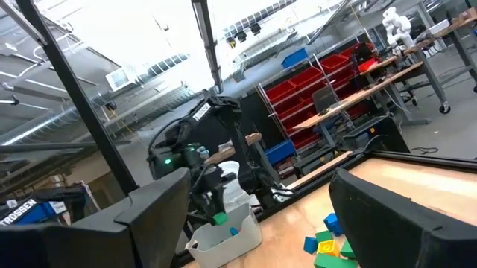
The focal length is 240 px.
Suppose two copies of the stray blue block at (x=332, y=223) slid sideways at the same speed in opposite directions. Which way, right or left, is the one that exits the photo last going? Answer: left
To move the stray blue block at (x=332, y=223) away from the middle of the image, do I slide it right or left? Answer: right
